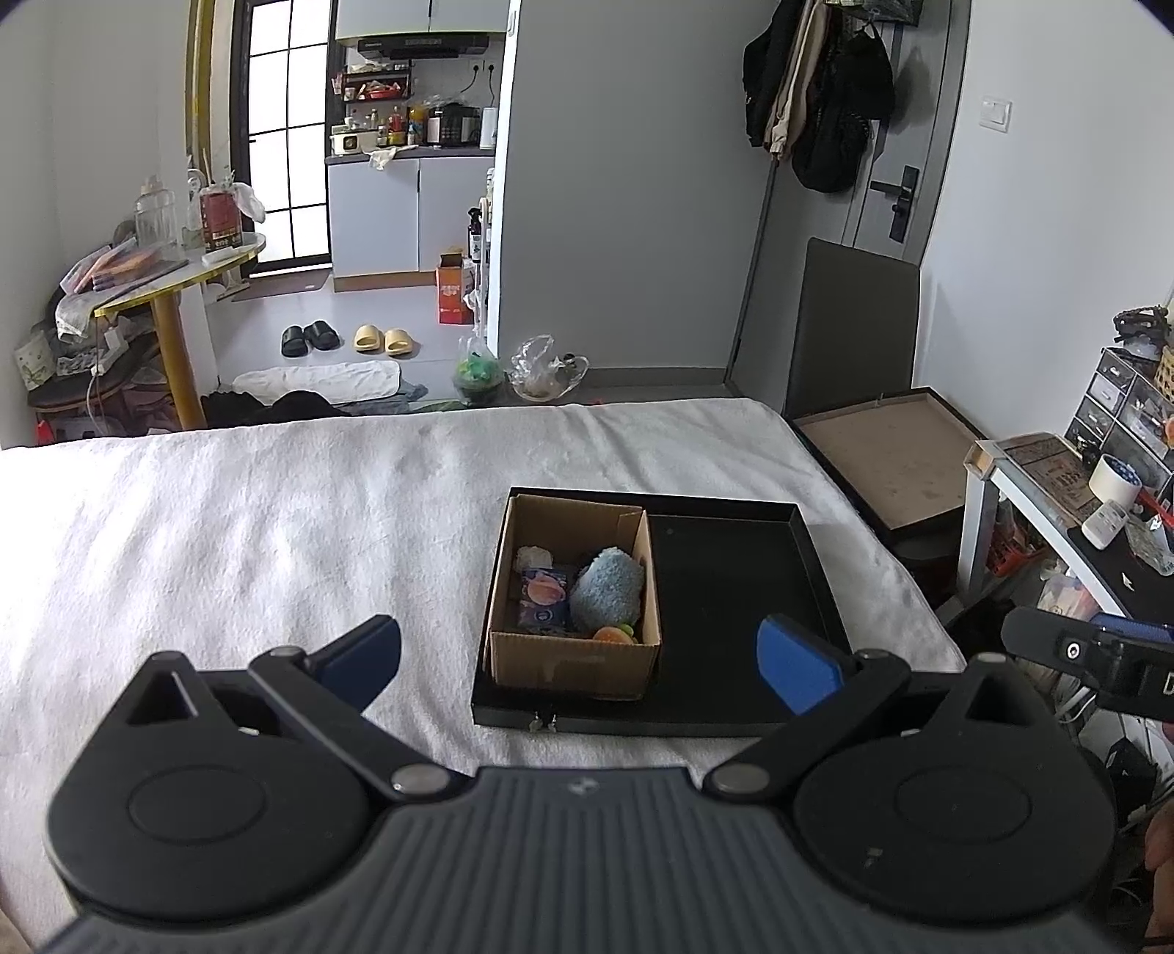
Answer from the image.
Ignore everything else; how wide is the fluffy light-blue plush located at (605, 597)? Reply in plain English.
The fluffy light-blue plush located at (605, 597) measures 6.5 centimeters across.

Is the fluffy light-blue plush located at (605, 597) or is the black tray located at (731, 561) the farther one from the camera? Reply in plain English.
Of the two, the fluffy light-blue plush located at (605, 597) and the black tray located at (731, 561), the farther is the black tray.

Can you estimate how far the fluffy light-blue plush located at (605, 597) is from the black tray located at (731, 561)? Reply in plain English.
distance from the black tray located at (731, 561) to the fluffy light-blue plush located at (605, 597) is roughly 22.5 centimeters

